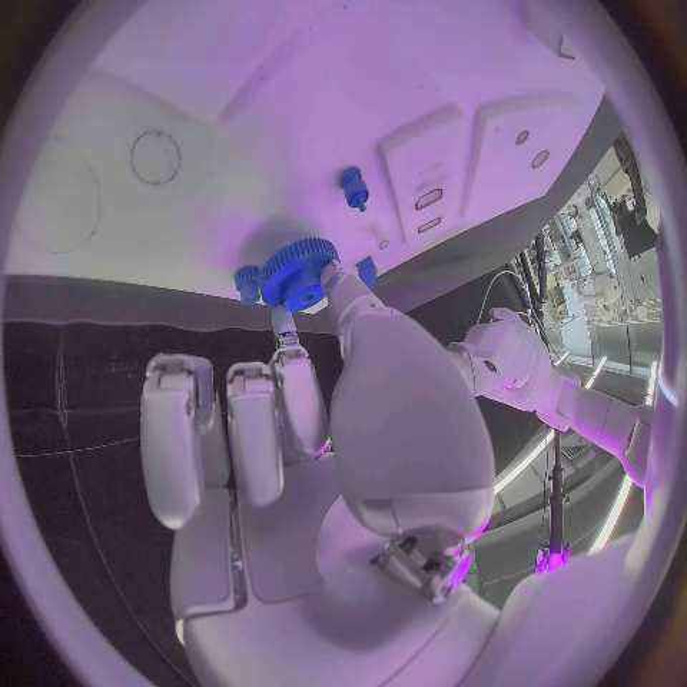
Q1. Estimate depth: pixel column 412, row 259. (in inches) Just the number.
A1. 9.5

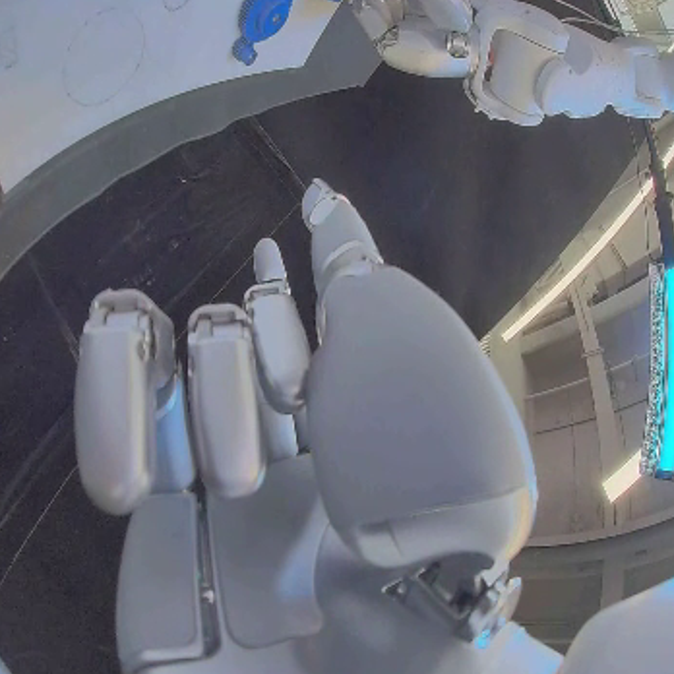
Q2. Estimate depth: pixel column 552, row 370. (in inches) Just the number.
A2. 90.3

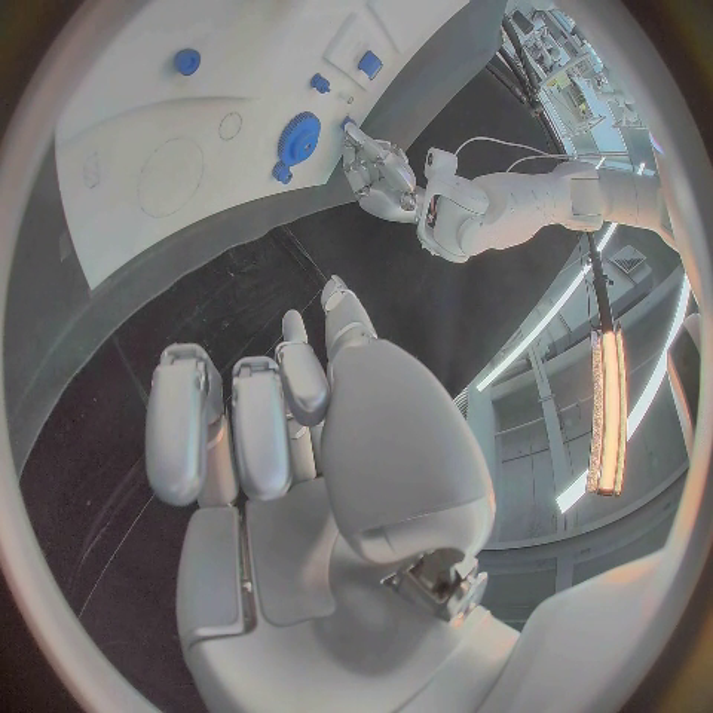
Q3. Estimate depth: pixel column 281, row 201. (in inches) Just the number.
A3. 11.1

